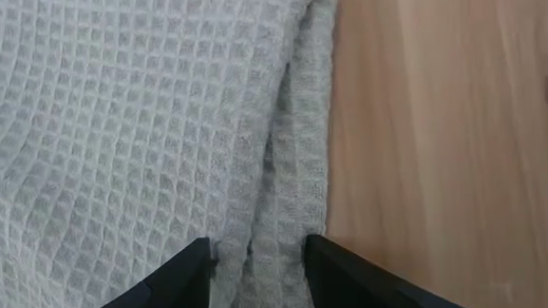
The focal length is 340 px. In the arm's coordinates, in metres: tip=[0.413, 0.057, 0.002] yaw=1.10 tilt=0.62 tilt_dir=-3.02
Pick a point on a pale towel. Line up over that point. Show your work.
Pale towel: pixel (277, 227)
Spot straight below the gripper: (260, 251)
Offset right in the picture: about 0.005 m
Offset up in the picture: about 0.008 m
Picture right, in the arm's axes = (cos(yaw), sin(yaw)) = (cos(1.10), sin(1.10)) = (0.454, 0.891)
Picture up, in the arm's axes = (-sin(yaw), cos(yaw)) = (-0.891, 0.454)
Move = offset right * picture right + offset up * picture up = 0.005 * (0.454, 0.891) + 0.008 * (-0.891, 0.454) = (-0.005, 0.008) m
Target = tip + move = (0.413, 0.057) + (-0.005, 0.008) = (0.408, 0.065) m
Distance to move = sqrt((-0.005)^2 + 0.008^2) = 0.009 m
Lined up before the move (within 0.02 m)? 0.009 < 0.02, so yes
